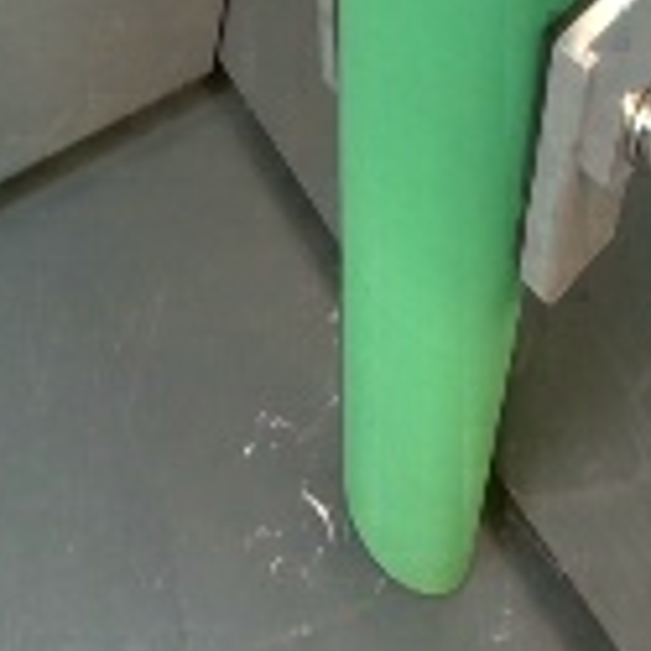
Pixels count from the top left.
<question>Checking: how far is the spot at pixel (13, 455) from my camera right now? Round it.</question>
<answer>Around 24 centimeters.</answer>
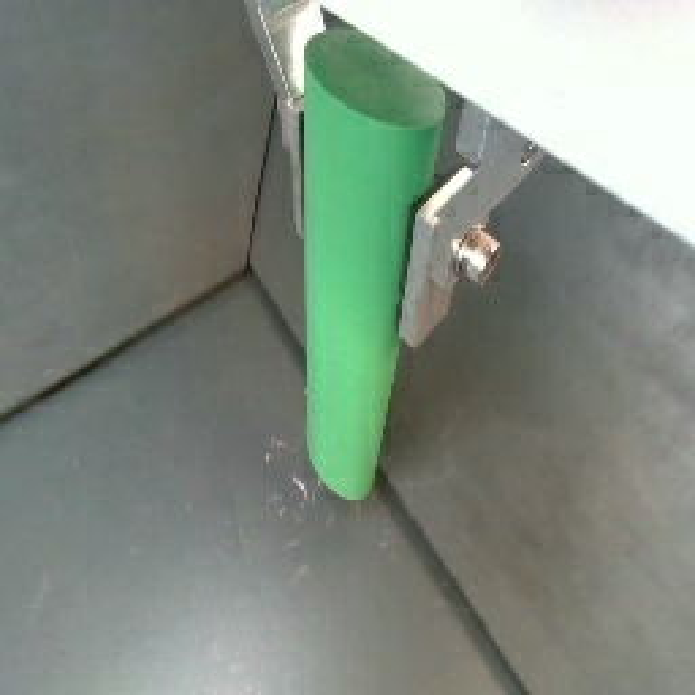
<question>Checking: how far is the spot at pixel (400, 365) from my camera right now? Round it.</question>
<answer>Around 25 centimeters.</answer>
